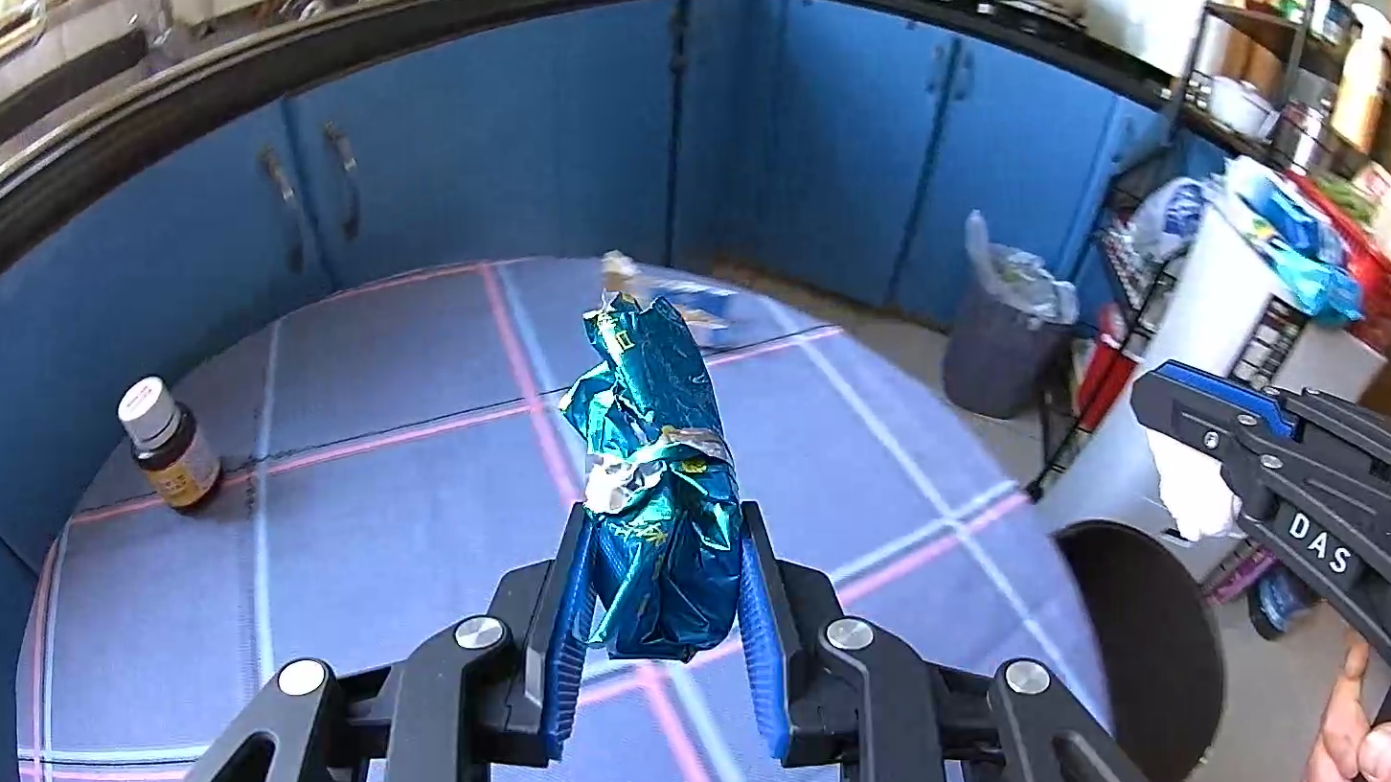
Q: If I put my fingers on the left side of the teal foil wrapper, from the camera's view, are they between the teal foil wrapper and the bottle located at column 169, row 446?
A: Yes.
Q: Suppose something hits the bottle located at column 169, row 446 on the side opposite the teal foil wrapper. Does the bottle located at column 169, row 446 move left or right in the image?
A: Right.
